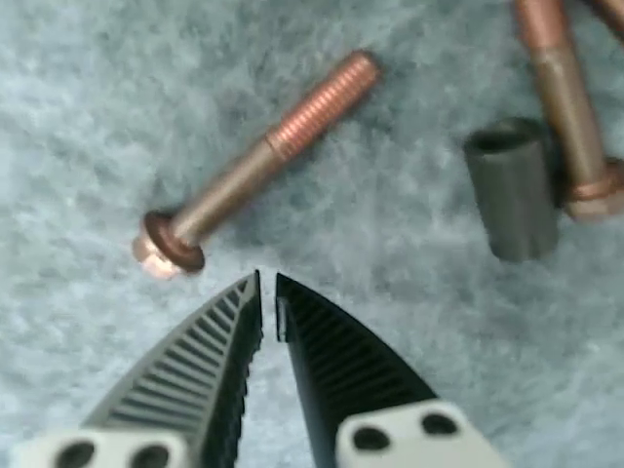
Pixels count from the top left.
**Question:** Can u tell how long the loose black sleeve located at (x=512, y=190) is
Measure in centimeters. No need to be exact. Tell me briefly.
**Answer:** Around 4 centimeters long.

